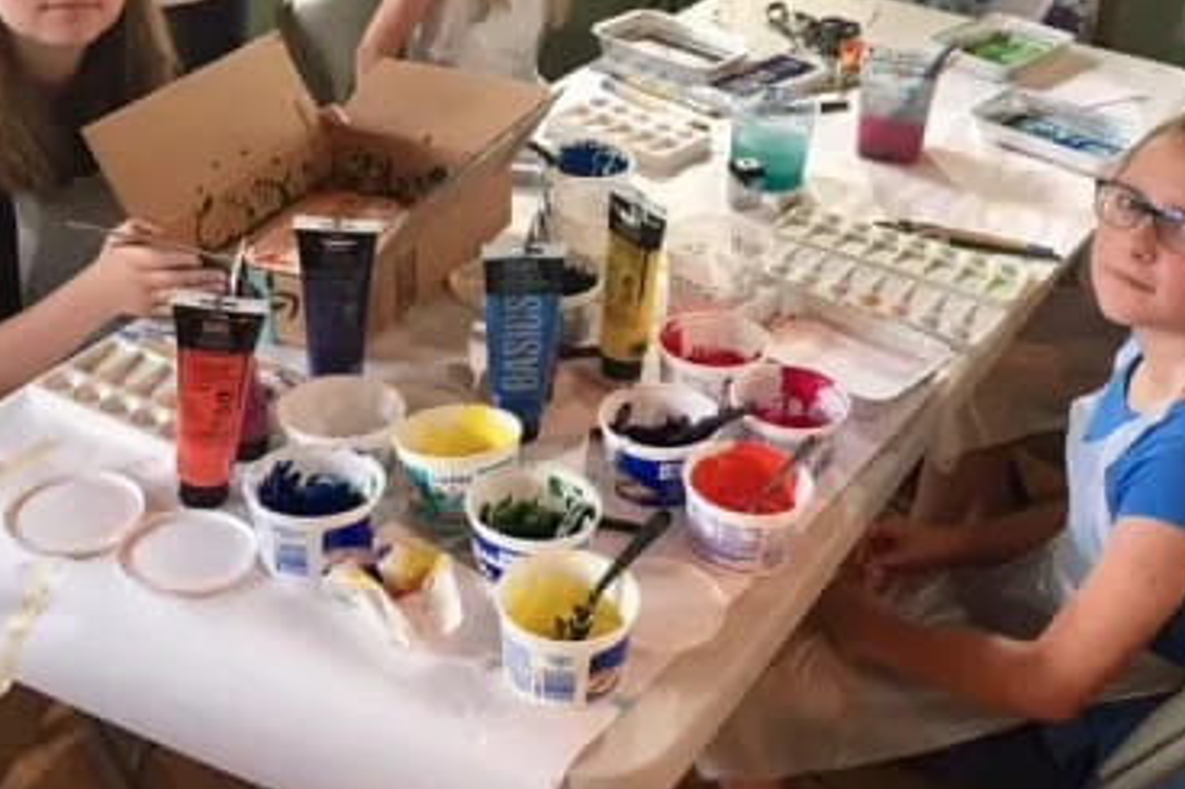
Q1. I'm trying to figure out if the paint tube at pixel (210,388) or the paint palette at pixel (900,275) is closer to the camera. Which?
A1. paint tube

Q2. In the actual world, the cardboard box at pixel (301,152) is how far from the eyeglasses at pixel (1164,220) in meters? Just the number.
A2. 0.84

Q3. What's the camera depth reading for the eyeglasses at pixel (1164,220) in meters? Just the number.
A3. 1.96

